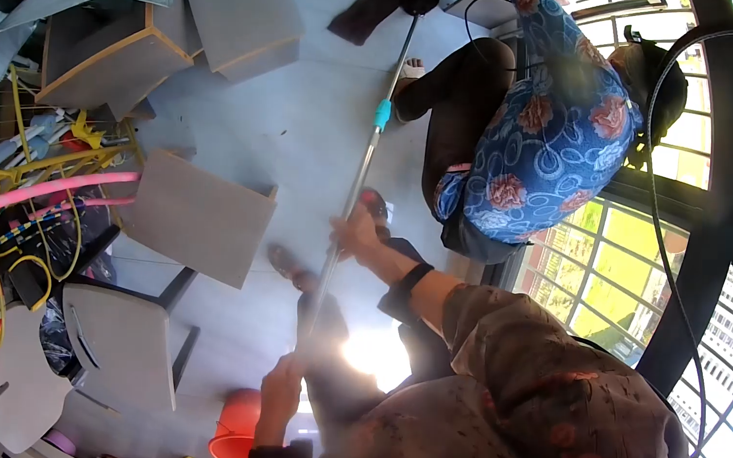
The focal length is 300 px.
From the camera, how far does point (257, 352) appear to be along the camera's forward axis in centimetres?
118.0

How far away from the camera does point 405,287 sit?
0.426 m

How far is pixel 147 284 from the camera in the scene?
2.973 feet

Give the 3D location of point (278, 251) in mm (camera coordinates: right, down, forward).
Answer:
(-317, 83, 1052)

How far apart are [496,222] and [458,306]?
0.358m

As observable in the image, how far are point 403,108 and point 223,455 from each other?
1499 mm

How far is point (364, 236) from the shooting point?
1.542ft

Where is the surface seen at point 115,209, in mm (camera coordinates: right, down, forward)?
(-886, -71, 781)

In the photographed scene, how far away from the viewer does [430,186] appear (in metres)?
0.700

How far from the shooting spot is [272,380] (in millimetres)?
414

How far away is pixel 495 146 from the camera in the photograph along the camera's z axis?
563mm

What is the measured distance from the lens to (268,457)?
0.330 meters

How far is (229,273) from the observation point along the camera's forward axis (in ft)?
2.265

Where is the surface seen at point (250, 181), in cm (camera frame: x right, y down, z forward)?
(-38.7, -16.0, 94.3)
